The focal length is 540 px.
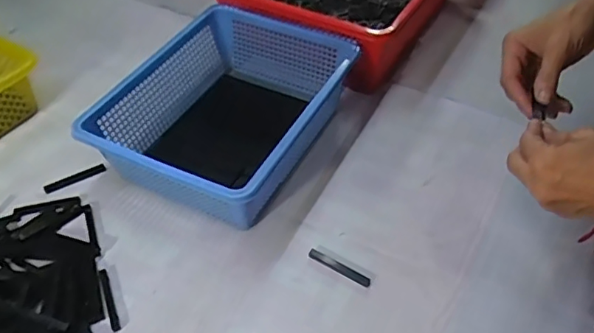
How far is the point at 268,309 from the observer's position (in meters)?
0.577

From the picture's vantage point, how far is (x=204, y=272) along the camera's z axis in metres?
0.615

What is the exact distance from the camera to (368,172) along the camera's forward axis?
71.1 centimetres

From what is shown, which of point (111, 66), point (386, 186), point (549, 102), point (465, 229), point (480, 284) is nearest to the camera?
point (549, 102)

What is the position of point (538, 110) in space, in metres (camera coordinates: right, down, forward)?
(0.215, -0.050, 0.468)

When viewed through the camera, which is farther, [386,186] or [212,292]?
[386,186]

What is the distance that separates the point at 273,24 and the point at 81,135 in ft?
0.995

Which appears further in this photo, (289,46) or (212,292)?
(289,46)

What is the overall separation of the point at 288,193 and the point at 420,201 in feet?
0.543

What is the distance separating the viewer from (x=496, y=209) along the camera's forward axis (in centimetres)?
62.2

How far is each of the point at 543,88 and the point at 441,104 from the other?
30.3cm

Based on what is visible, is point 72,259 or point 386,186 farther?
point 386,186

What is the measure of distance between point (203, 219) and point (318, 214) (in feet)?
0.457

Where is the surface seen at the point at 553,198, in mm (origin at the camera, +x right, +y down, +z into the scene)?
(186, 23, 377)

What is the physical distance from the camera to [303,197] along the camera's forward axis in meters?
0.684

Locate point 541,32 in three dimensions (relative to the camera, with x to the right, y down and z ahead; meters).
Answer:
(0.227, -0.124, 0.489)

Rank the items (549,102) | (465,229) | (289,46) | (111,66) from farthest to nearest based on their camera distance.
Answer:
(111,66)
(289,46)
(465,229)
(549,102)

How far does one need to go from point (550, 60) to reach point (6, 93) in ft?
2.249

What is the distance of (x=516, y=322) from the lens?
1.757ft

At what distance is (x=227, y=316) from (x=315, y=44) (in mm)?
385

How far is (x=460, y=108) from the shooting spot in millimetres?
768

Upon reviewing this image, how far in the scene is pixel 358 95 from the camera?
82.1cm

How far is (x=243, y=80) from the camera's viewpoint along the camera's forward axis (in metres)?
0.836
